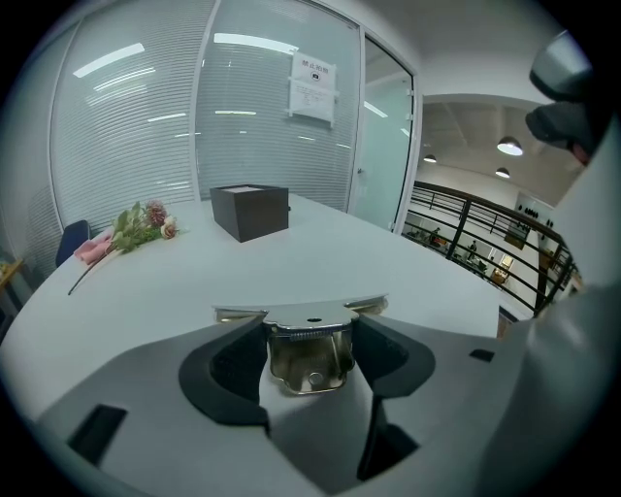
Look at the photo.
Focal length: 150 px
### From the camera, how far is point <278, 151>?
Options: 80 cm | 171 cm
80 cm

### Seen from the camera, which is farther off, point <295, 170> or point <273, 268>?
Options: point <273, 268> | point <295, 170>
point <295, 170>

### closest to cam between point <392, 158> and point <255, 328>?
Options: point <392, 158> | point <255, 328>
point <255, 328>

